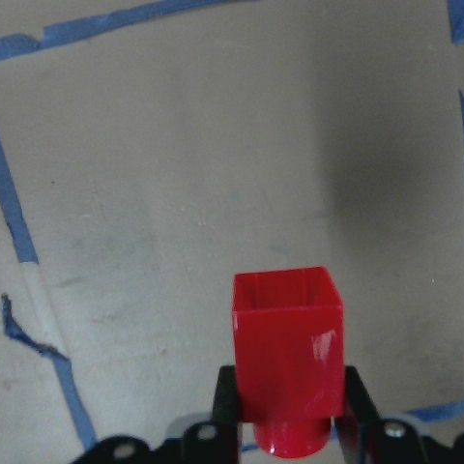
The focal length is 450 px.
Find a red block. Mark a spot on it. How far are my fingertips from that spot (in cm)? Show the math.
Where the fingertips would meet: pixel (287, 393), depth ≈ 16.0 cm
Red block: pixel (287, 311), depth ≈ 12.4 cm
Ahead = object depth - fingertip depth = 12.4 - 16.0 = -3.6 cm
Right of the fingertips ≈ -0.3 cm
Down from the fingertips ≈ -3.6 cm
Distance = √(ahead² + right² + down²) = √((-3.6)² + (-0.3)² + (-3.6)²) = 5.1 cm
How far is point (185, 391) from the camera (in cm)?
25.3
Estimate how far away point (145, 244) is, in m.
0.236
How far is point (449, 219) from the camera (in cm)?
23.4
